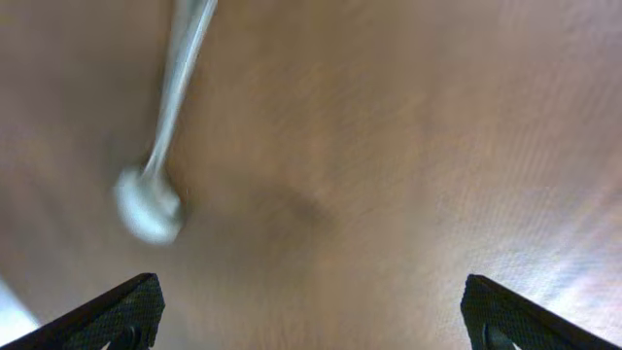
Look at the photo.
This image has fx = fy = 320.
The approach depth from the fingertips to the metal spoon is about 85 mm.
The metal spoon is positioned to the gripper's left.
